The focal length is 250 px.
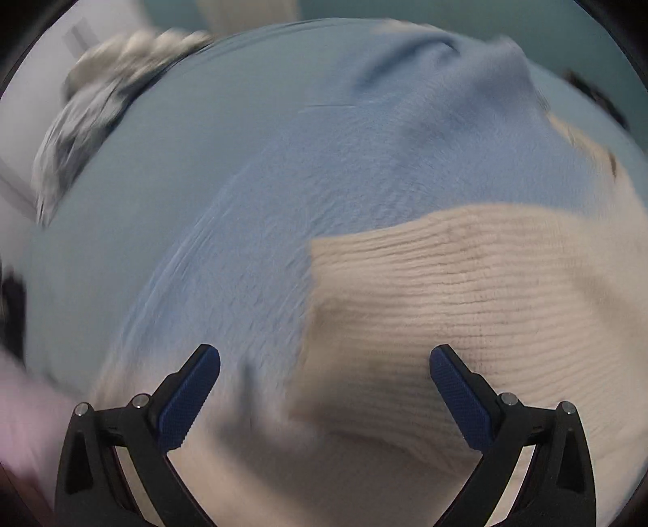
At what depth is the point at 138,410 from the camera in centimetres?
5.3

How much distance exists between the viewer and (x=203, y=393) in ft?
0.281

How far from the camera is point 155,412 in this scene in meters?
0.055

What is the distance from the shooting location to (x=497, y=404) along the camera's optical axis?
5.8cm

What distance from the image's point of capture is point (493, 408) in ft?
0.186

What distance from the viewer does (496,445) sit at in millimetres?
42

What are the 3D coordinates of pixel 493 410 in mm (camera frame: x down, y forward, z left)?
(41, 56, -53)

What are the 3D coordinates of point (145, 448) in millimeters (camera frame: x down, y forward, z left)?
(43, 39, 45)

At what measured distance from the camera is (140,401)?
0.191 ft

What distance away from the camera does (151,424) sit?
5.1 centimetres

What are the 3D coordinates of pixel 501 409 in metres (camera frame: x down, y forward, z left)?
(0.041, 0.055, -0.056)

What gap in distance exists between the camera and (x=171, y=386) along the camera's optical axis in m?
0.070
